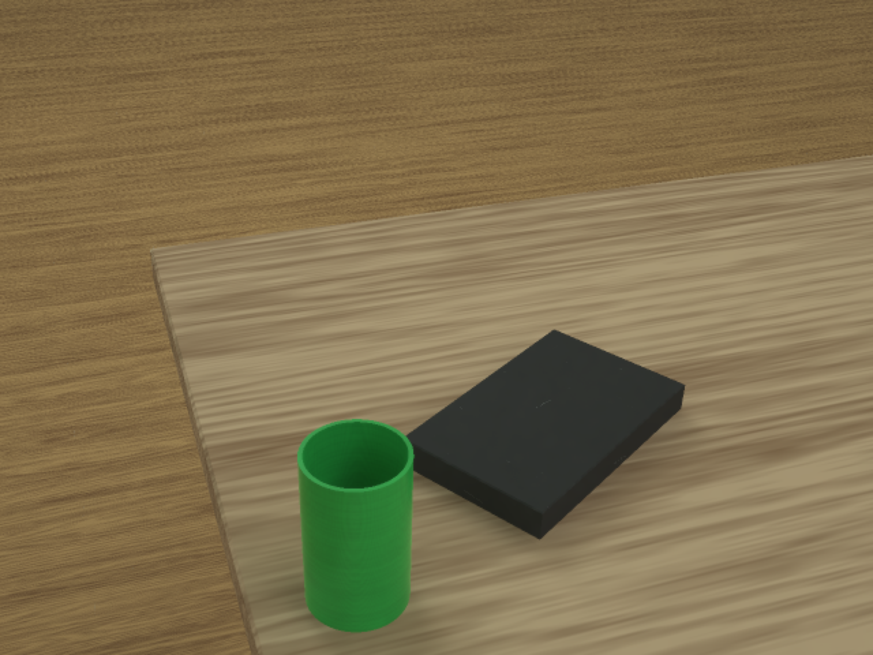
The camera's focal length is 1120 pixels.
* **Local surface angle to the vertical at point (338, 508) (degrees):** 0
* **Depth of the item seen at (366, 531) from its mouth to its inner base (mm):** 77
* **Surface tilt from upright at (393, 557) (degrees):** 0
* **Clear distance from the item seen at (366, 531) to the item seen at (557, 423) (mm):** 61
